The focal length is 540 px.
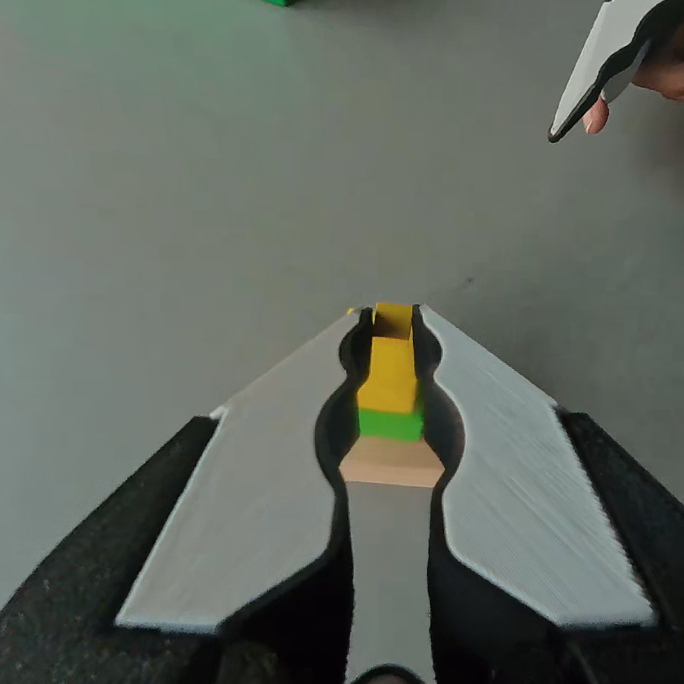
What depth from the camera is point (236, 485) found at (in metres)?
0.083

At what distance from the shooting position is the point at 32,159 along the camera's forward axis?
33.5 centimetres

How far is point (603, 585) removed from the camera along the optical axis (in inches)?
2.48

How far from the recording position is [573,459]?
8.3 centimetres

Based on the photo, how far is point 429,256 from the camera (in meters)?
0.296

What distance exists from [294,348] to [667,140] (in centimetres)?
26.6

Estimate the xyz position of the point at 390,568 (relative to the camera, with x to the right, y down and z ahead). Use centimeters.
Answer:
(2.4, 10.1, 23.2)

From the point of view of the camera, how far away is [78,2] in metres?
0.386

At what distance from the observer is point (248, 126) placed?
33.9 centimetres

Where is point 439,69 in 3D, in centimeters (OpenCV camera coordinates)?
(6.7, -17.5, 35.2)

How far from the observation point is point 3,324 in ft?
0.959

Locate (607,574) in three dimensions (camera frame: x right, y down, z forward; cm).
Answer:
(3.5, 3.0, 6.4)

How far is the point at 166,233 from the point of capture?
310 mm

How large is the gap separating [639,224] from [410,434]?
0.680 ft
